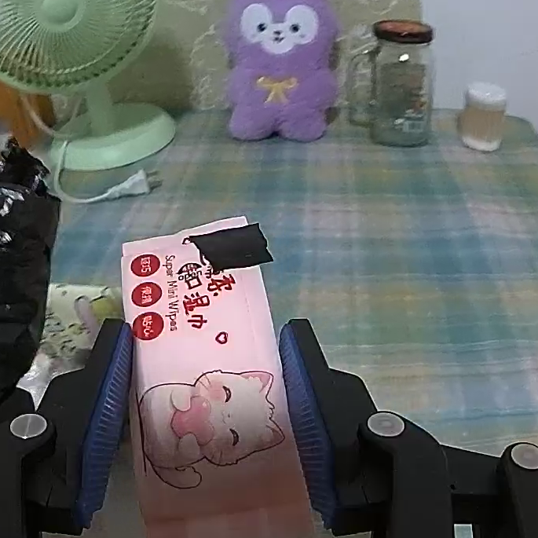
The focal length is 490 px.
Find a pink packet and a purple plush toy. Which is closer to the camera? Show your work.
Pink packet: pixel (219, 481), depth: about 9.9 cm
Purple plush toy: pixel (280, 34), depth: about 53.4 cm
Compare the depths: 9.9 < 53.4
Closer to the camera: pink packet
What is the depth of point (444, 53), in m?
0.574
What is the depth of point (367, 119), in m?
0.608
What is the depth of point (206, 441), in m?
0.104
